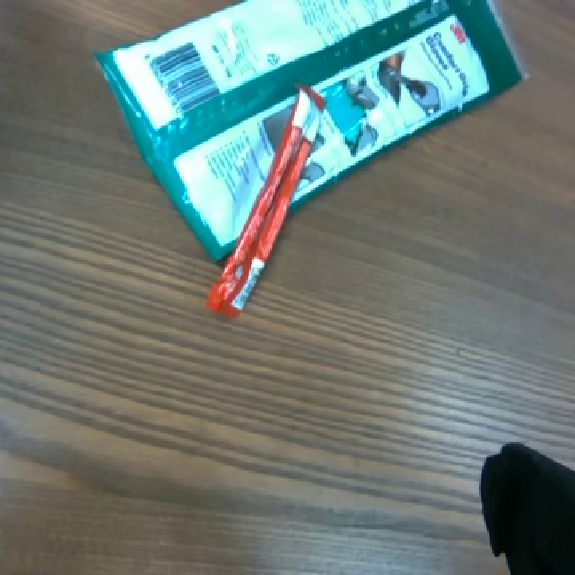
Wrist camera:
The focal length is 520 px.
Measuring horizontal pixel position from the image's left edge, is the green packet at <406, 61> farther from that edge than the barcode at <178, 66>? Yes
After the wrist spins the camera half a turn around its viewing axis, where would the green packet at <406, 61> be relative to the barcode: left or right? Left
